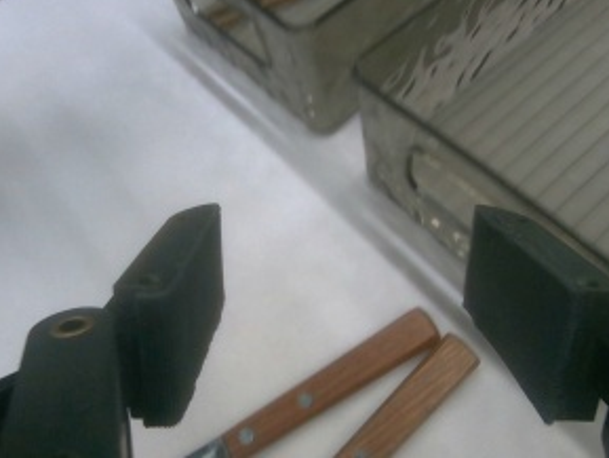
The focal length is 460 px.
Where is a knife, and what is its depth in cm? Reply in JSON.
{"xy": [409, 336], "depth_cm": 18.9}
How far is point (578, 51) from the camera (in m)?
0.252
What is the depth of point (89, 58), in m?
0.321
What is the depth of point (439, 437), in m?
0.179
